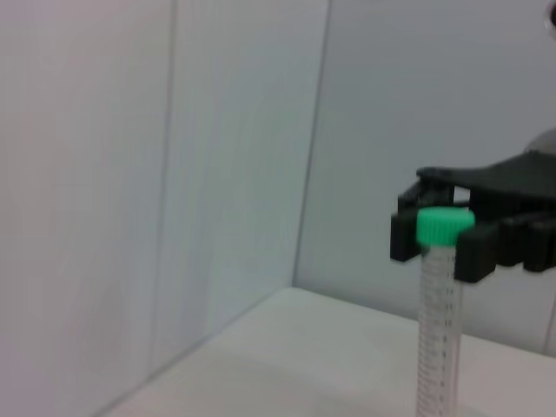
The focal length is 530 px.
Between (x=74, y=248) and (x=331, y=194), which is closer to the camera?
(x=74, y=248)

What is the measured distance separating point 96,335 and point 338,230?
18.62 inches

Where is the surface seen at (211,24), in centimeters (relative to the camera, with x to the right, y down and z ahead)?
(-6.0, -18.4, 52.5)

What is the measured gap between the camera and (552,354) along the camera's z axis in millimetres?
756

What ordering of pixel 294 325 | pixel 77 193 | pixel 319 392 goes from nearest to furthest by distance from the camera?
pixel 77 193 → pixel 319 392 → pixel 294 325

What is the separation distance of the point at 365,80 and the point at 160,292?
0.458m

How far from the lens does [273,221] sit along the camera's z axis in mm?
764

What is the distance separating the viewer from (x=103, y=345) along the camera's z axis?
47.5 centimetres

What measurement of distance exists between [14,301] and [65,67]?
0.554 feet

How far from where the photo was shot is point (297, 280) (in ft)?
2.930

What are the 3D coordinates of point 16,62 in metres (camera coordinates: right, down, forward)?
(-0.162, -0.094, 0.338)

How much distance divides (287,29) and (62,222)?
41.3 centimetres

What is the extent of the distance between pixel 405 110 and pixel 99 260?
51.4 centimetres

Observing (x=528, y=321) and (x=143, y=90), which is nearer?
(x=143, y=90)

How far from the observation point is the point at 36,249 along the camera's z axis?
15.13 inches

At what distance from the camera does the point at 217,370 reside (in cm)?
58.4

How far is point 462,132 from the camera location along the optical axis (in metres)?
0.756

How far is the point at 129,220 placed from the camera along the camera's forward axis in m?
0.469

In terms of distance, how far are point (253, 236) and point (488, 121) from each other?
1.192 feet

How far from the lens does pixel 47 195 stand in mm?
383

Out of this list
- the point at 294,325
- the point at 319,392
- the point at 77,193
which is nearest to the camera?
the point at 77,193

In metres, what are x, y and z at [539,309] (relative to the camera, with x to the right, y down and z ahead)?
(0.376, 0.139, 0.752)

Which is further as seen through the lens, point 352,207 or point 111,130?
point 352,207
